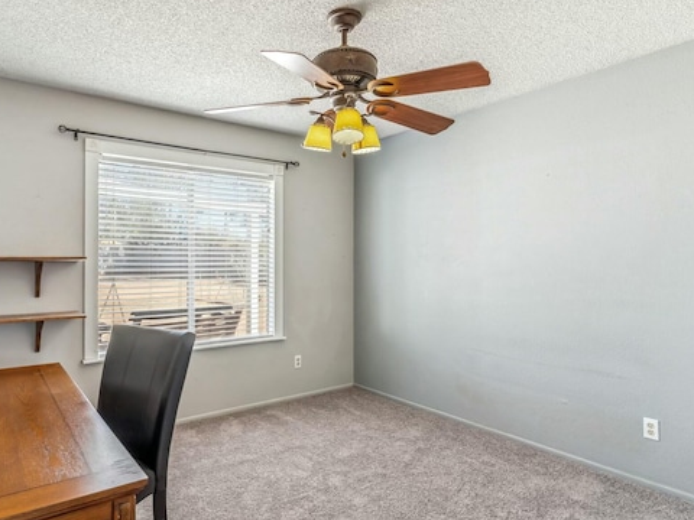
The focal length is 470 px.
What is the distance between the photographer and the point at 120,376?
6.27 ft

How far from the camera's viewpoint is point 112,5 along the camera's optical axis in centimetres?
197

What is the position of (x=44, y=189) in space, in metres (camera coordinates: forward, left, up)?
(2.81, 1.95, 0.45)

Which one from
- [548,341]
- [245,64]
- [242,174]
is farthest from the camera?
[242,174]

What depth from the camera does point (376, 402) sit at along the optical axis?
4046mm

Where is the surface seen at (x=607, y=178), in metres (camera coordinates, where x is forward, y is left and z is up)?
(2.86, -1.50, 0.47)

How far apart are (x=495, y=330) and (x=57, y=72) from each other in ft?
10.8

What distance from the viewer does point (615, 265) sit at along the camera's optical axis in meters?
2.83

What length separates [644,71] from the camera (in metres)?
2.72

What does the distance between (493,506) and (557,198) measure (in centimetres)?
186

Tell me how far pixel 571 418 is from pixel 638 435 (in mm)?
357

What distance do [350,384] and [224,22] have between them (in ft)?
11.0

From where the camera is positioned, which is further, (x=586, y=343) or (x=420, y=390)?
(x=420, y=390)

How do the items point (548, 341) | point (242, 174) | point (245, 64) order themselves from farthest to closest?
point (242, 174) > point (548, 341) > point (245, 64)

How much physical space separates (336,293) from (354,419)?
1.22 metres

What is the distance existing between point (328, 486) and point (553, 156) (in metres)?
2.43

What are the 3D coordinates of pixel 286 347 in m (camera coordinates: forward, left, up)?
(4.03, 0.54, -0.77)

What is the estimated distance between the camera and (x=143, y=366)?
183 centimetres

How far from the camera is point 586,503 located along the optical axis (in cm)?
248

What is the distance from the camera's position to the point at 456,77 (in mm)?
1833

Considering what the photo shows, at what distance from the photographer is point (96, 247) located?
9.86 ft

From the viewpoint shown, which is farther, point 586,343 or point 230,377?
point 230,377
